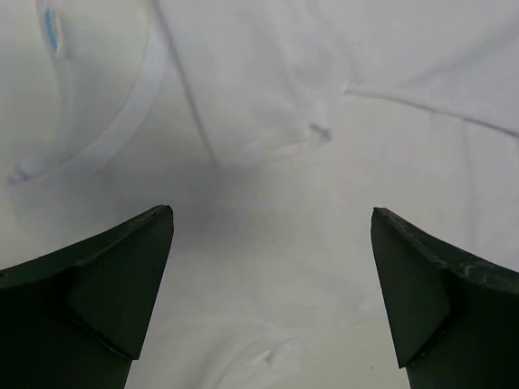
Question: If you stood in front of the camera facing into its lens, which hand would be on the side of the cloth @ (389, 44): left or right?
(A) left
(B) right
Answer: A

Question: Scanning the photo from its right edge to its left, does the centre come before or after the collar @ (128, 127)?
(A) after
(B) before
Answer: B

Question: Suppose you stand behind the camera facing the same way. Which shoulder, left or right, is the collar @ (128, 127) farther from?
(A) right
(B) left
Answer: A

